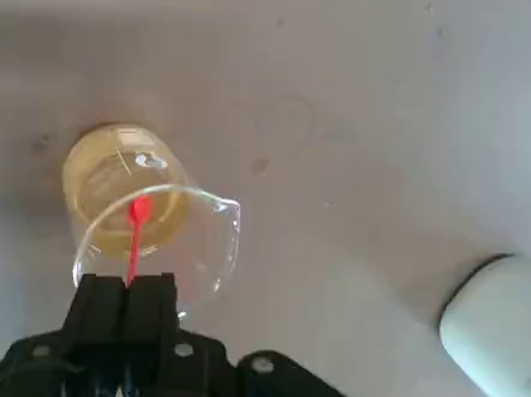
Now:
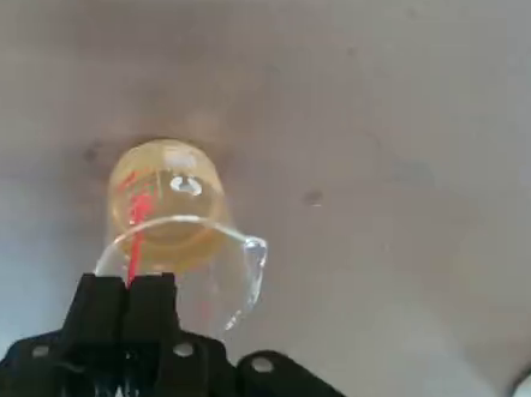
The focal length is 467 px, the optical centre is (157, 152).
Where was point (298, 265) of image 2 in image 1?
[251, 234]
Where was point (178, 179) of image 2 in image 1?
[141, 156]
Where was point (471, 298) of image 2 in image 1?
[399, 240]
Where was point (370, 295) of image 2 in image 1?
[317, 252]
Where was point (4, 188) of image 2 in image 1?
out of view
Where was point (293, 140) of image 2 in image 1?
[235, 112]
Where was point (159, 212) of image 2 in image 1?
[129, 188]
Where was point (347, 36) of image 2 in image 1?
[274, 7]
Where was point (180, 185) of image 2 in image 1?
[146, 161]
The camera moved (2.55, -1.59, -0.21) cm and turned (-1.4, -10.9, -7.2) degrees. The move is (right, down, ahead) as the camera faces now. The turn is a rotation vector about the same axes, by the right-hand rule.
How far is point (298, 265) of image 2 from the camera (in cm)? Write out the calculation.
Same point in image 1: (251, 234)
Lens distortion: small
With the camera's turn undone = (251, 234) rotated by (1.4, 10.9, 7.2) degrees = (336, 244)
Parallax in x = 336 − 298 = 38 px
Pixels from centre = 336 − 157 = 179 px
Depth = (focal length × move right − pixels from centre × move ahead) ÷ parallax = (467 × 2.55 − 179 × (-0.21)) ÷ 38 = (1190.85 − (-37.59)) ÷ 38 = 1228.44 ÷ 38 = 32.3 cm
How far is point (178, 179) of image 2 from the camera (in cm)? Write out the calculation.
Same point in image 1: (141, 156)
Lens distortion: small
With the camera's turn undone = (141, 156) rotated by (1.4, 10.9, 7.2) degrees = (231, 148)
Parallax in x = 231 − 178 = 53 px
Pixels from centre = 231 − 157 = 74 px
Depth = (focal length × move right − pixels from centre × move ahead) ÷ parallax = (467 × 2.55 − 74 × (-0.21)) ÷ 53 = (1190.85 − (-15.54)) ÷ 53 = 1206.39 ÷ 53 = 22.8 cm
